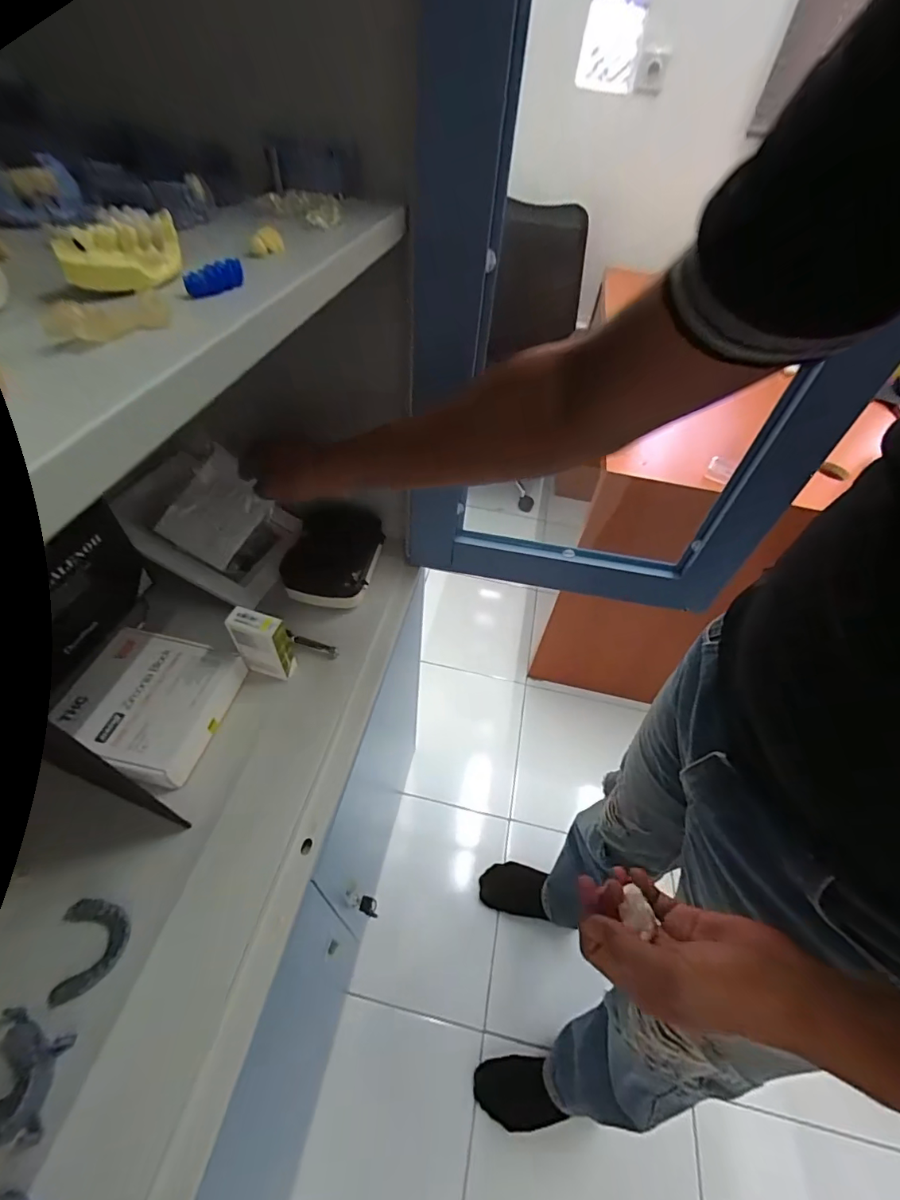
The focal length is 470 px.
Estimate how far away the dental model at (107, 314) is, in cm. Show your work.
Endpoints: (42, 326), (172, 313)
Physical size ≈ 5.2 cm
Size in the image = √((172 − 42)² + (326 − 313)²) = 131 px
Distance from the camera = focal length × physical size ÷ size in the image = 470 × 5.2 ÷ 131 = 18.7 cm
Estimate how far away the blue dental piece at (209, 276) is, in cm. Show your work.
Endpoints: (184, 289), (243, 269)
Physical size ≈ 3.0 cm
Size in the image = √((243 − 184)² + (289 − 269)²) = 62 px
Distance from the camera = focal length × physical size ÷ size in the image = 470 × 3.0 ÷ 62 = 22.7 cm
